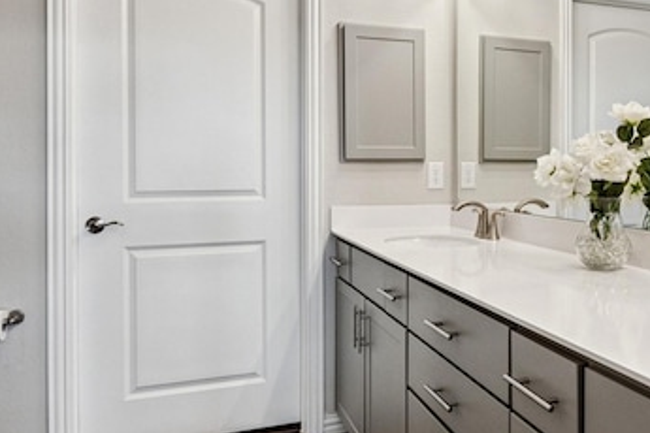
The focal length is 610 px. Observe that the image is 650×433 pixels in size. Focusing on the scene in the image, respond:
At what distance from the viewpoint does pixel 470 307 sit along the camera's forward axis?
4.15 ft

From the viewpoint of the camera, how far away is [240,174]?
8.33 ft

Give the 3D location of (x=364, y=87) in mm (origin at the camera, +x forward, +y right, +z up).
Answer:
(2503, 170, 537)

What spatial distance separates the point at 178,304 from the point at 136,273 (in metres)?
0.19

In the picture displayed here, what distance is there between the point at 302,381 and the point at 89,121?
1.30 metres

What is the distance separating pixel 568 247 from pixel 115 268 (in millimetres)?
1667

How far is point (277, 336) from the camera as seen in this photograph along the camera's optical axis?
8.58 ft

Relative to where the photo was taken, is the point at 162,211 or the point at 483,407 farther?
the point at 162,211

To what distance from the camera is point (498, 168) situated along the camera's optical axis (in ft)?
7.54

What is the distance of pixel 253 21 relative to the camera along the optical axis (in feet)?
8.24

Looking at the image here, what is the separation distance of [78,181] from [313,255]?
0.90 meters

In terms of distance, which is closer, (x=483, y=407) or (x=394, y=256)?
(x=483, y=407)

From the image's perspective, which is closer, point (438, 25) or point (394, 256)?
point (394, 256)

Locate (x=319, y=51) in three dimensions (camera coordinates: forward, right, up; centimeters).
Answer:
(248, -2, 67)

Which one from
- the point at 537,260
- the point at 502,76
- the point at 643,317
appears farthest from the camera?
the point at 502,76

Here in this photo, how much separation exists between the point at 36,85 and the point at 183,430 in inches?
55.0

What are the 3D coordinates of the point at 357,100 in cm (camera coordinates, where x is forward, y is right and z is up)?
(250, 14, 48)

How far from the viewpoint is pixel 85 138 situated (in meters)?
2.42

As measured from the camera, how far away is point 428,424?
4.96 feet

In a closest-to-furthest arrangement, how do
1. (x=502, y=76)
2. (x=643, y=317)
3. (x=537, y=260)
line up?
1. (x=643, y=317)
2. (x=537, y=260)
3. (x=502, y=76)

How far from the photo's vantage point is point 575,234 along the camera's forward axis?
1.82 metres

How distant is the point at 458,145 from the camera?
2571 millimetres

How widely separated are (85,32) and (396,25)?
119cm
